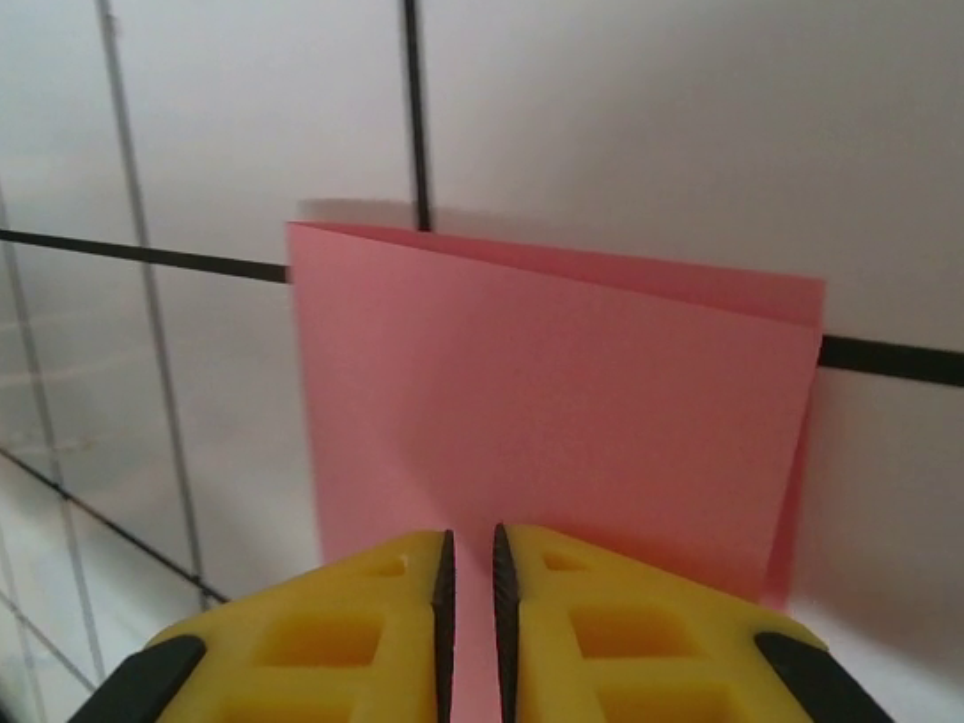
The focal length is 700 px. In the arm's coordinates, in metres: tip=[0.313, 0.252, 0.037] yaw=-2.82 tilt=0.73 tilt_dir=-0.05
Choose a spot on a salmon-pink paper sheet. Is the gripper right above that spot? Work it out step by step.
Salmon-pink paper sheet: pixel (608, 399)
Where the gripper would land: (539, 517)
Gap right in the picture ≈ 0.011 m
Gap up in the picture ≈ 0.021 m
Picture right, in the arm's axes = (cos(yaw), sin(yaw)) = (cos(-2.82), sin(-2.82)) = (-0.949, -0.316)
Picture up, in the arm's axes = (-sin(yaw), cos(yaw)) = (0.316, -0.949)
Move = gap right × picture right + gap up × picture up = 0.011 × (-0.949, -0.316) + 0.021 × (0.316, -0.949) = (-0.004, -0.023) m
New position = tip + move = (0.313, 0.252) + (-0.004, -0.023) = (0.309, 0.229) m
Distance to move = √((-0.004)² + (-0.023)²) = 0.023 m
Lined up (within 0.02 m)? 0.023 ≥ 0.02, so no
